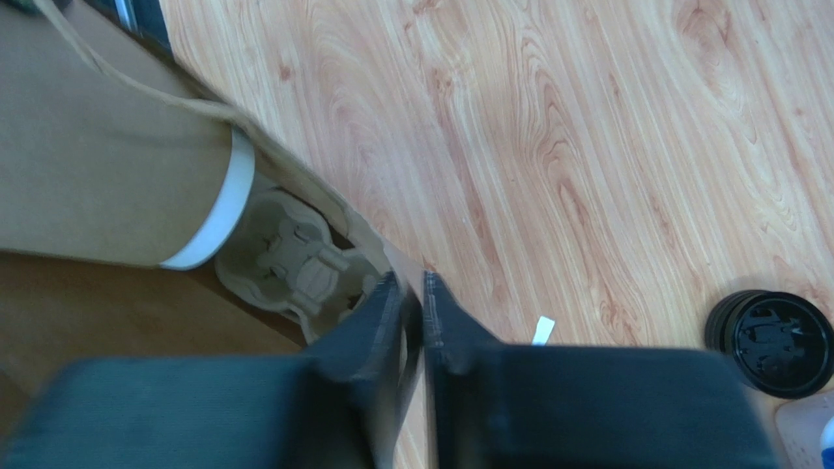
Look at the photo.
- left or right of the jaws: the loose black lid seen at (x=773, y=342)
A. right B. left
- A
- Along the direction of approach, how far does the loose black lid seen at (x=773, y=342) lie ahead of the tips?
A. 82 mm B. 17 mm C. 38 mm
- A
